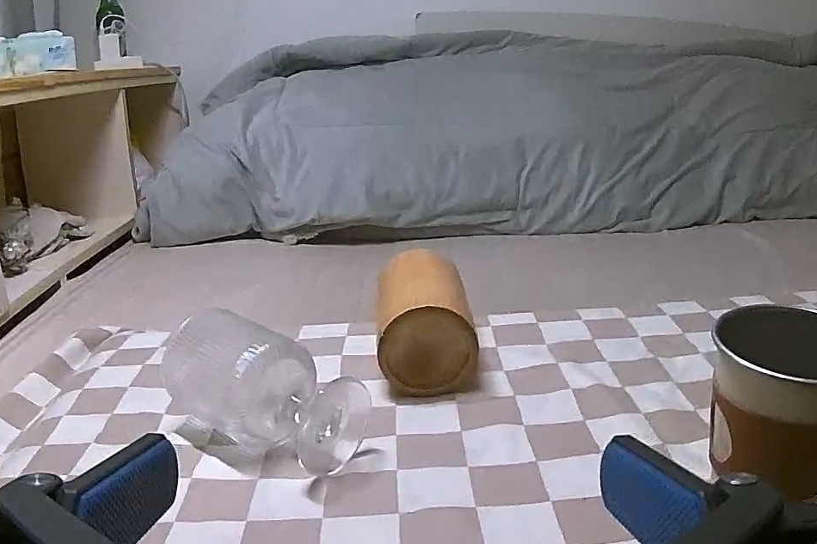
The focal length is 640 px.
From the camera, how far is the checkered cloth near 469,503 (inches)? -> 12.8 in
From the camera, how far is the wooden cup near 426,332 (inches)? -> 16.7 in
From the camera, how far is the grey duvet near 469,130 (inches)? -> 43.7 in
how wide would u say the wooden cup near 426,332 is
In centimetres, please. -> 6.3 cm
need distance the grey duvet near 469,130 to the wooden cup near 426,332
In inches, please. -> 29.9 in
